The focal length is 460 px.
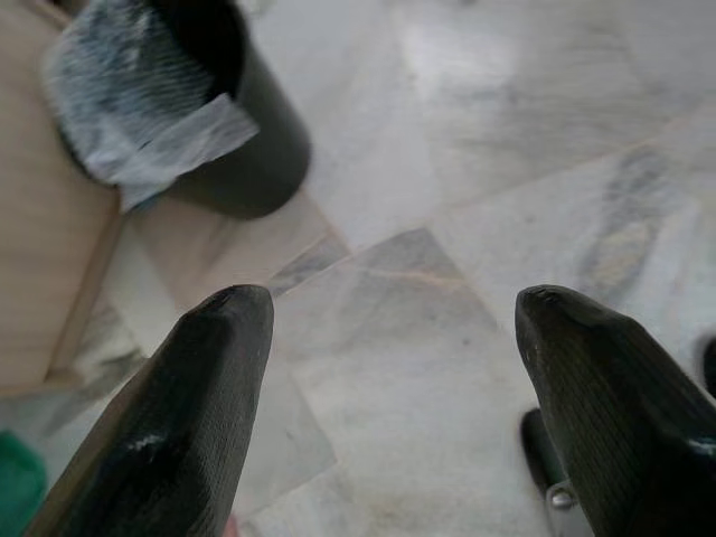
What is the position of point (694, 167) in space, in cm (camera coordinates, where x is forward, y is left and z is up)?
(64.0, -46.6, 14.2)

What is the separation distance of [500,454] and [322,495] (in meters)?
0.28

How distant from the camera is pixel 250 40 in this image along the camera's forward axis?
1.699 ft

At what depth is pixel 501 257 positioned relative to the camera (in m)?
0.69

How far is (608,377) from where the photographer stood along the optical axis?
65 millimetres

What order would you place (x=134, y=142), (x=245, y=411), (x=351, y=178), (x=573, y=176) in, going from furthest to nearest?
(x=351, y=178) → (x=573, y=176) → (x=134, y=142) → (x=245, y=411)

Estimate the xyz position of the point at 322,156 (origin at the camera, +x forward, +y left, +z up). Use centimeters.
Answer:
(81.2, 7.1, 19.9)

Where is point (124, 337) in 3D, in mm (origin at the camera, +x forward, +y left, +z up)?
(875, 458, -133)

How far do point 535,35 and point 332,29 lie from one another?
361 mm

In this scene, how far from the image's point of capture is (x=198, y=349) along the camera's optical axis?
6.7 centimetres

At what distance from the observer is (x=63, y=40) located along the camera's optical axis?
0.57 metres

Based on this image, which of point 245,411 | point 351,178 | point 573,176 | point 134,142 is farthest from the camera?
point 351,178

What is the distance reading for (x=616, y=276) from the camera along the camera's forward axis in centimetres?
64.2

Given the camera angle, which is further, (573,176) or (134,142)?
(573,176)

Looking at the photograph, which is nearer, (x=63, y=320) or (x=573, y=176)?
(x=573, y=176)

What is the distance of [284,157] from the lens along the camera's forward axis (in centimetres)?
71.5

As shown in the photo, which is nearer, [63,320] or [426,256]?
[426,256]

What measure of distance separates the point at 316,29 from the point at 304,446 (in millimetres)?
749

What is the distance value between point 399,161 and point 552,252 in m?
0.28

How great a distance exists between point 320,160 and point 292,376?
1.237ft

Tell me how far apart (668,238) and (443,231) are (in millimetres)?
311

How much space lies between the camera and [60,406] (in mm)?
891

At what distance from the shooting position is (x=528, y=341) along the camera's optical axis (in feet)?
0.32
